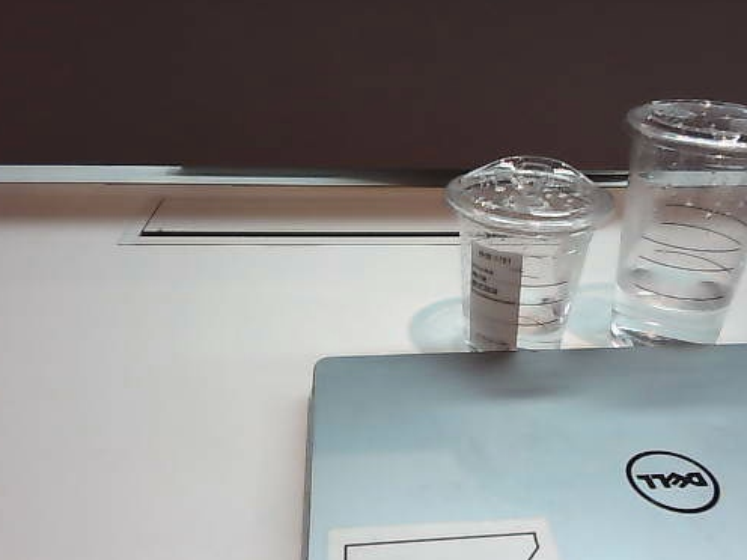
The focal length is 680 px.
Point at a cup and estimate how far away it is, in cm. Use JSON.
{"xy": [708, 161], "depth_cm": 36.2}
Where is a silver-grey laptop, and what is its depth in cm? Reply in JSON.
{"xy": [711, 485], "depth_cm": 31.0}
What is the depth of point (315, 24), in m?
0.610
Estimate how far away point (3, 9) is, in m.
0.574
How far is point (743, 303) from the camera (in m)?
0.515
